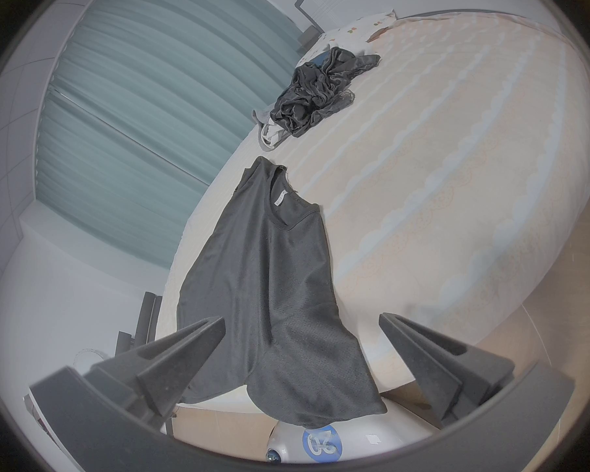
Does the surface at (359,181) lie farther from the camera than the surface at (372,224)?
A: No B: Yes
B
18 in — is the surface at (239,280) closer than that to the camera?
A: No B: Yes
B
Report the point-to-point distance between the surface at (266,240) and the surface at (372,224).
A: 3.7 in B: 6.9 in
B
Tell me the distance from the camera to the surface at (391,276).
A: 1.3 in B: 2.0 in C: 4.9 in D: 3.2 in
C
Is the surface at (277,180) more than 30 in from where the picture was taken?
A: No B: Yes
A
